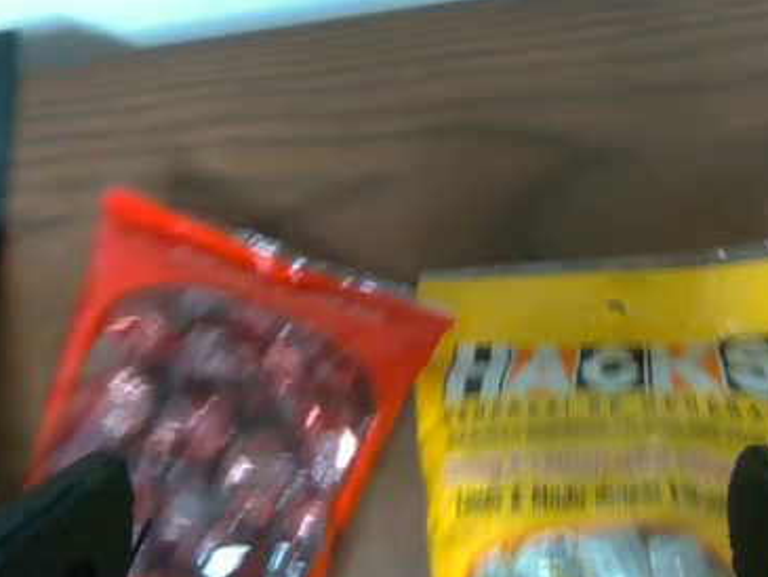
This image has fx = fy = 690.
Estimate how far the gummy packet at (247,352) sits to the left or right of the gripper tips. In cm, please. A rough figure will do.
5 centimetres left.
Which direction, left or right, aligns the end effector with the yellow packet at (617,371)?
Right.
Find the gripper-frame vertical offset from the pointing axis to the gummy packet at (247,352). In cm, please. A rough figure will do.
3 centimetres down.
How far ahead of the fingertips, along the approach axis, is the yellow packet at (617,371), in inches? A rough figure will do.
3 inches.
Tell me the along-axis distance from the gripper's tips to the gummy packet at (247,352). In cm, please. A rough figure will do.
8 centimetres.
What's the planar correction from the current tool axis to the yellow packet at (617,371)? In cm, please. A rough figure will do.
5 centimetres right / 3 centimetres down.
